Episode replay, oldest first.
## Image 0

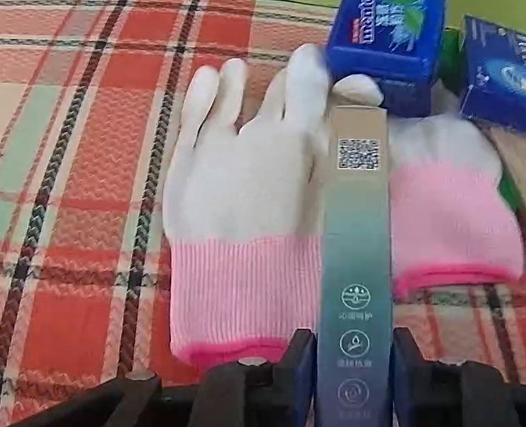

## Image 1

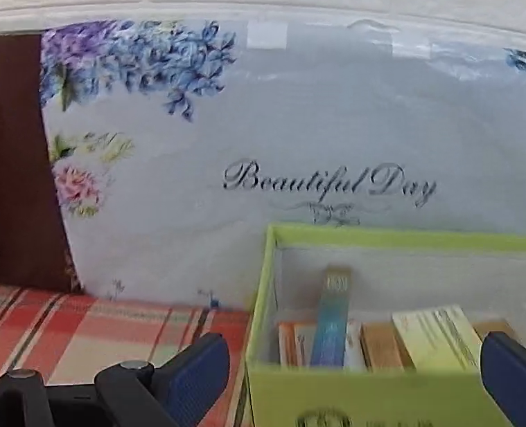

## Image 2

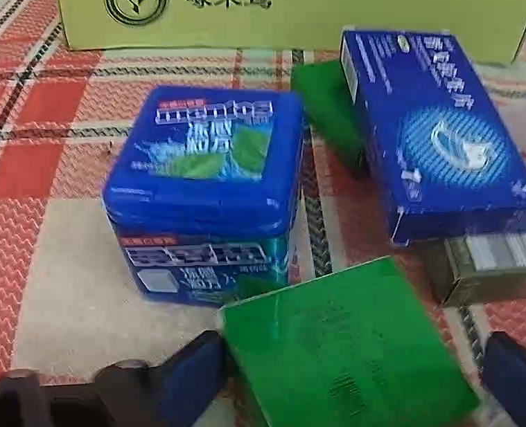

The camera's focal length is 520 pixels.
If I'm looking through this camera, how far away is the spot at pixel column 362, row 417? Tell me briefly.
Approximately 12.1 cm.
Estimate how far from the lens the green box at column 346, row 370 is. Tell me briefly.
It's about 12.9 cm away.
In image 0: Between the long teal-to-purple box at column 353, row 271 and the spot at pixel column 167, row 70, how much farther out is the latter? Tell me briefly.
The spot at pixel column 167, row 70 is farther by 14.5 cm.
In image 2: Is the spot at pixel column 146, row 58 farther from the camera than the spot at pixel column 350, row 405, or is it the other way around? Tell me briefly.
My answer is the spot at pixel column 146, row 58.
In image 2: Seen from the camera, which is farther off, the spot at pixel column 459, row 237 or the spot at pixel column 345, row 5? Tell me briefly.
The spot at pixel column 345, row 5, by depth.
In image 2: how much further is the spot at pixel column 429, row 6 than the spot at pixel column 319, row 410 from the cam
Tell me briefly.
Roughly 13.6 cm farther from the camera.
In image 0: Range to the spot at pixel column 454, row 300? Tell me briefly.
It's about 20.5 cm away.
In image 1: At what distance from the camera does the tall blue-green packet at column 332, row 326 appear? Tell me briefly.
It's roughly 36.1 cm from the lens.
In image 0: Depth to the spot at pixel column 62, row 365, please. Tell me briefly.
It's about 17.1 cm away.
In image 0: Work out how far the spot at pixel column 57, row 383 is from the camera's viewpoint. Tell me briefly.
16.6 cm from the camera.
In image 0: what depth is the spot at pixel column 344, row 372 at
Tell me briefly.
12.1 cm from the camera.
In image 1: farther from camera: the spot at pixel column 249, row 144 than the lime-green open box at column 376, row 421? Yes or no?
yes
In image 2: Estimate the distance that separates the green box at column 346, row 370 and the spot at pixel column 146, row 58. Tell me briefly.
~20.8 cm
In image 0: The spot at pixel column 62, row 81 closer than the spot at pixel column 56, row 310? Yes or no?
no
